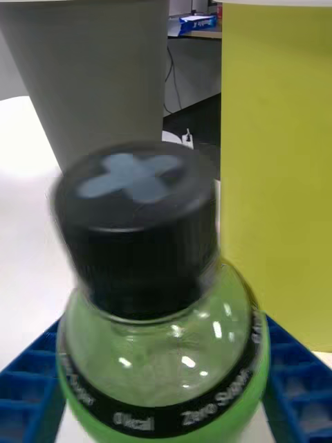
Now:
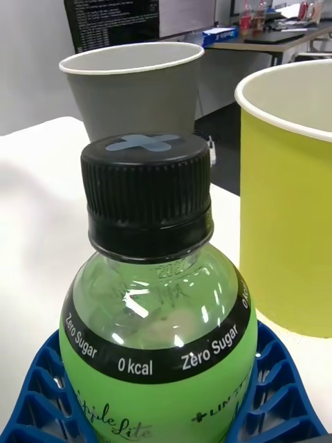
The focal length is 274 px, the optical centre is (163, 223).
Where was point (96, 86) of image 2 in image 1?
[31, 18]
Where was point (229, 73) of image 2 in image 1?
[206, 66]
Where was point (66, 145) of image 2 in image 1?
[21, 124]
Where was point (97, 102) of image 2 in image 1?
[36, 45]
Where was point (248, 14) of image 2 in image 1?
hidden
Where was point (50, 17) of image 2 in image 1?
out of view
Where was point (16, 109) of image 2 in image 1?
out of view
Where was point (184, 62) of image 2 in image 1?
out of view
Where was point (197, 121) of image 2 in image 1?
[176, 113]
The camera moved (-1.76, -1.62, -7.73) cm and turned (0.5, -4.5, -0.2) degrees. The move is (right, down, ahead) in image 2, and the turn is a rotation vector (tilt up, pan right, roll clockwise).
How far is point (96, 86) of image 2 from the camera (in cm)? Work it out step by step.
Same point in image 1: (31, 18)
Lens distortion: too large to triangulate
Depth ≈ 33.4 cm
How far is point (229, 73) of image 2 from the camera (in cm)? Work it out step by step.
Same point in image 1: (206, 66)
Lens distortion: small
With the camera's turn undone = (206, 66) rotated by (-0.5, 4.5, 0.2) degrees = (229, 67)
Shift in y = 67 - 73 = -6 px, too small to triangulate
Depth ≈ 265.6 cm
